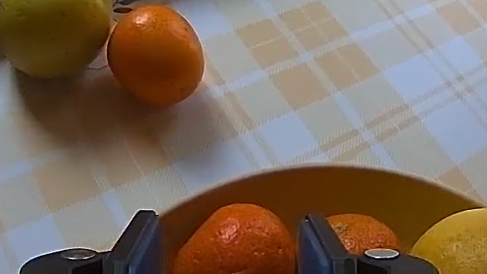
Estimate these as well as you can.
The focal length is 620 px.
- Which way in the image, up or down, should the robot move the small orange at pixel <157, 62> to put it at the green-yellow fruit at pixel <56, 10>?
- Up
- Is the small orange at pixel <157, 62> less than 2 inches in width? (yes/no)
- Yes
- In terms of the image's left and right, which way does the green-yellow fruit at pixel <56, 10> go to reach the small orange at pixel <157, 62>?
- Right
